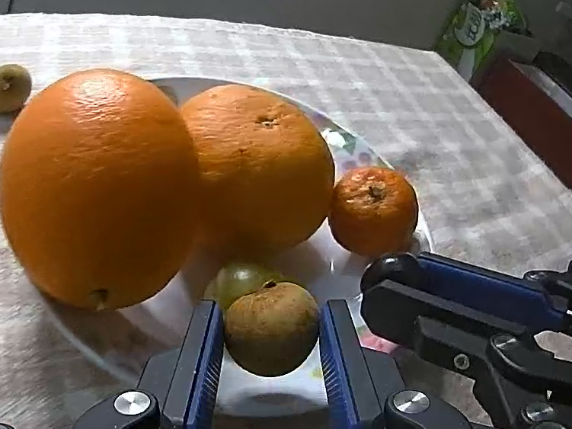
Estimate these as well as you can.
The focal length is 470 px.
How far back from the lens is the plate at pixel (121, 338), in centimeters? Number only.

13.9

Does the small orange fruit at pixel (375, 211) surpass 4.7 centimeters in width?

no

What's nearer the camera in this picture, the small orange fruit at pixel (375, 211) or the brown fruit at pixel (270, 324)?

brown fruit

